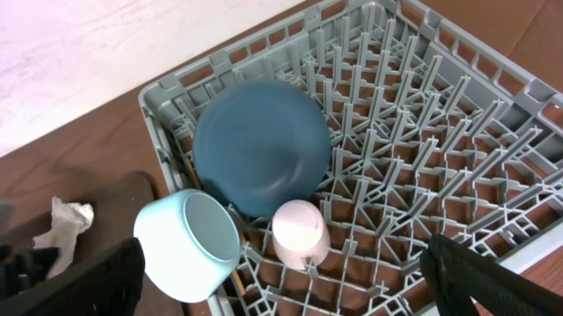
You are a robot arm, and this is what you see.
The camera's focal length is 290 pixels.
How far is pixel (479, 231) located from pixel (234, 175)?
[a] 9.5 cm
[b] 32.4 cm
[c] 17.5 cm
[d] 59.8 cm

[b]

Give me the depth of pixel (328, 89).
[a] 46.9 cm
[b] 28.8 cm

[a]

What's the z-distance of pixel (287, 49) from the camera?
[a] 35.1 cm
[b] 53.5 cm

[b]

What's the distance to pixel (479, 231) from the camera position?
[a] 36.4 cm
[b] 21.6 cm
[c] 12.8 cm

[a]

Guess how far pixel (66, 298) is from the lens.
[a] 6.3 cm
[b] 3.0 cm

[a]

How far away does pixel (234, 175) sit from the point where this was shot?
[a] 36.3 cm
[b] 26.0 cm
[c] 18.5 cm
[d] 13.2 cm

[a]

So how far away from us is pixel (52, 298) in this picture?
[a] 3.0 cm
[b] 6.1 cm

[b]

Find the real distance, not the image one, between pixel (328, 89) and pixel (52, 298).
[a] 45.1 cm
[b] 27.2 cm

[a]

